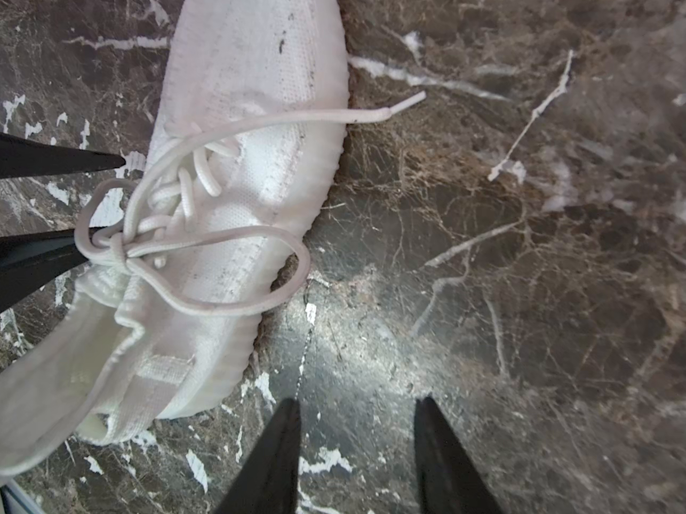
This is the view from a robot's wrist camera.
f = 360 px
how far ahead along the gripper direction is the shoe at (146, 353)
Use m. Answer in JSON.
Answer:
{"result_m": 0.057}
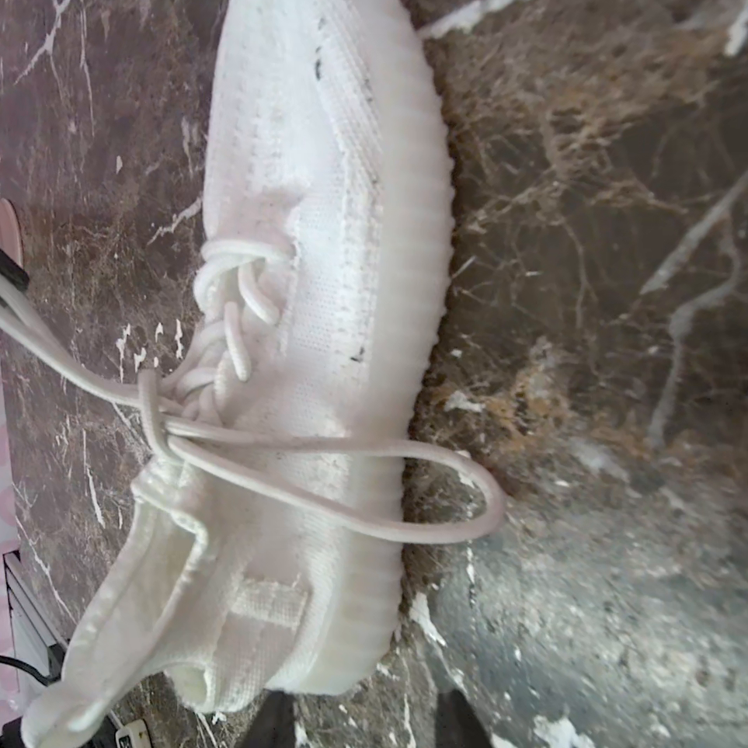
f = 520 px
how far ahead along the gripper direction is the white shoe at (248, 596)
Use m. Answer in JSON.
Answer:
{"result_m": 0.062}
